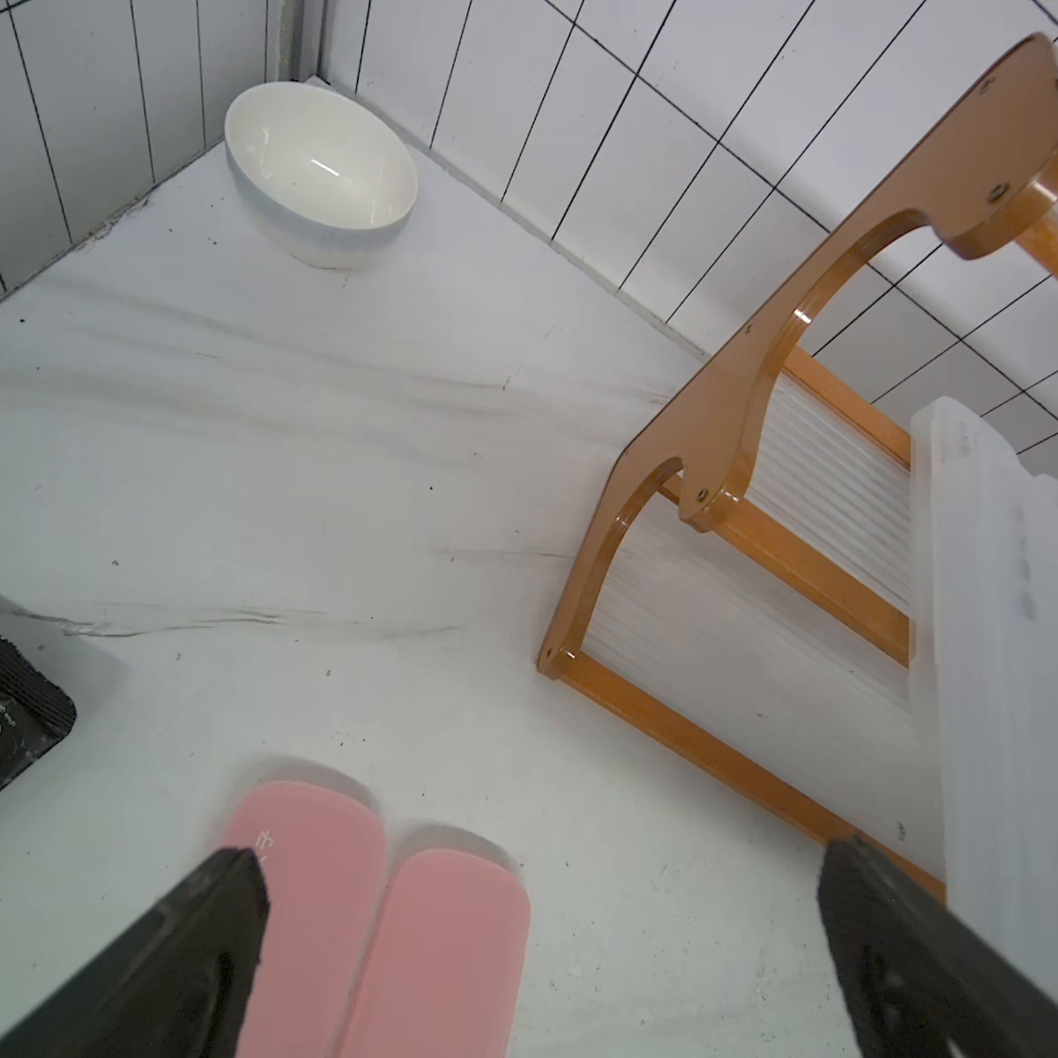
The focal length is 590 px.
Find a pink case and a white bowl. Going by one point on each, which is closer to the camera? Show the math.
Pink case: at (445, 960), depth ≈ 29.5 cm
White bowl: at (322, 167), depth ≈ 44.0 cm
Comparison: 29.5 < 44.0
Closer: pink case
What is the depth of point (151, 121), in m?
0.41
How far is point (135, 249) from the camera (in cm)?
37.2
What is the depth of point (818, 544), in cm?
29.6
